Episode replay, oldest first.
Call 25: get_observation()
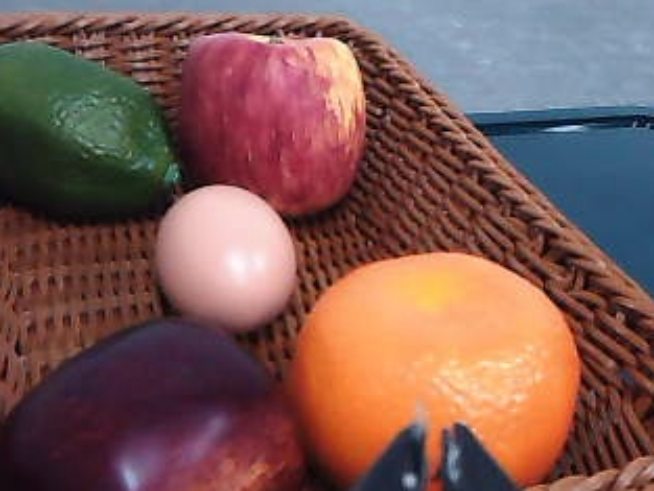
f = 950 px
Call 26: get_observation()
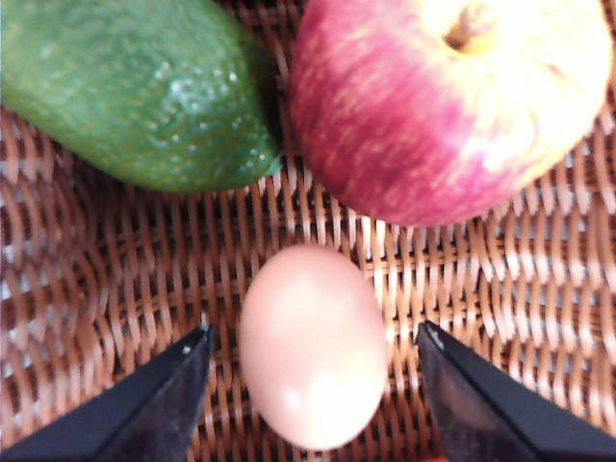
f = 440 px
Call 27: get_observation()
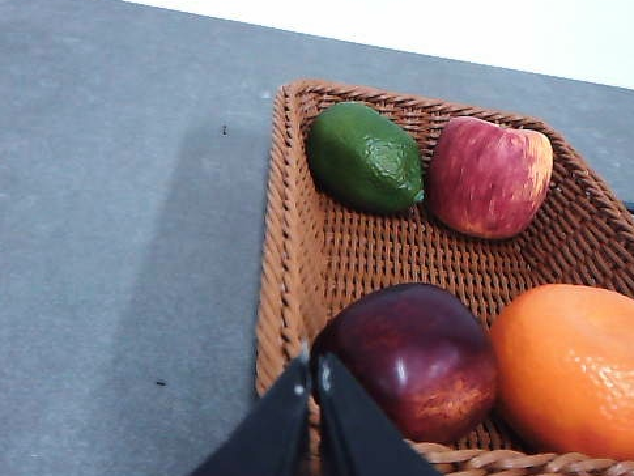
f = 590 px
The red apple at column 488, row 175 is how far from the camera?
0.333 m
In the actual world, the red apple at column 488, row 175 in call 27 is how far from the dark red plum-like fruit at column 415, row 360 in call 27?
0.165 m
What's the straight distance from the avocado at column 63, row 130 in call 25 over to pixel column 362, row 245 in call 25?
0.116 m
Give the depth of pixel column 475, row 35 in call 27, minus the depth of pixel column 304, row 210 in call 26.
0.558 m
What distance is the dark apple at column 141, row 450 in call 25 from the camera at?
0.200 m
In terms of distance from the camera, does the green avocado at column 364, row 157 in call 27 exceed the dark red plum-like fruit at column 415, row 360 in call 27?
yes
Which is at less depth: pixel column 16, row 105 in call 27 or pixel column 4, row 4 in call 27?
pixel column 16, row 105 in call 27
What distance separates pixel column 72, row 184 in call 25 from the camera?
0.346 m
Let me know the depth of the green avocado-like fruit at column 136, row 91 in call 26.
0.091 m
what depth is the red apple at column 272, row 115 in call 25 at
0.339 m
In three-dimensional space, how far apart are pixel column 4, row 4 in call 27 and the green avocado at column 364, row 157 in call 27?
0.456 m
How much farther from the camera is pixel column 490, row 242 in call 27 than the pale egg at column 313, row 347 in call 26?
0.262 m
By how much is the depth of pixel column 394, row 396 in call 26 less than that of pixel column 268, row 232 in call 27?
0.087 m
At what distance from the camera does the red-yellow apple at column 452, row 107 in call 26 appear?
0.079 m
